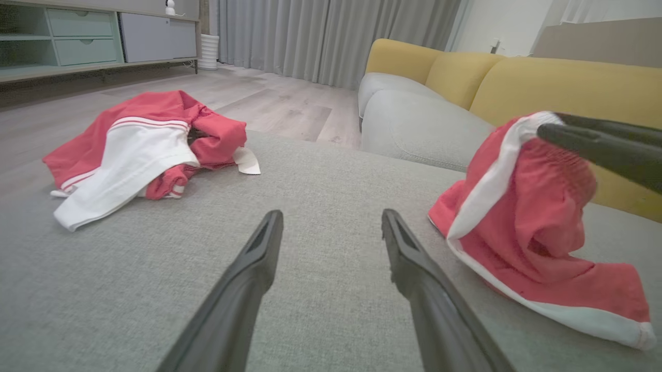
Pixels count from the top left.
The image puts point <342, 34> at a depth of 3.247 metres.
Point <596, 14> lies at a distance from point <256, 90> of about 2.471 metres.
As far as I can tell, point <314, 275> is 0.199 metres from the camera.
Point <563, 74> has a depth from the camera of 0.885 metres.
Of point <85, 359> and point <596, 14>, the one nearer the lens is point <85, 359>.
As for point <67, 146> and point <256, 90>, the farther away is point <256, 90>.
